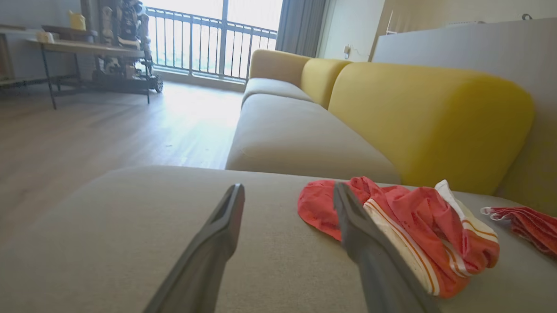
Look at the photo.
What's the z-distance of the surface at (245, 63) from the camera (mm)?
Roughly 3716mm.
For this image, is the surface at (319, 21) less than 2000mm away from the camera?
Nope.
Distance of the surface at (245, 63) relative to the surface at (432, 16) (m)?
Roughly 2.746m.
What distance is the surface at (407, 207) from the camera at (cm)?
Roughly 31.1cm.
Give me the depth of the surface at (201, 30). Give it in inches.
Roughly 137.8in.
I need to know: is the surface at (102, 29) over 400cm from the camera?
Nope.
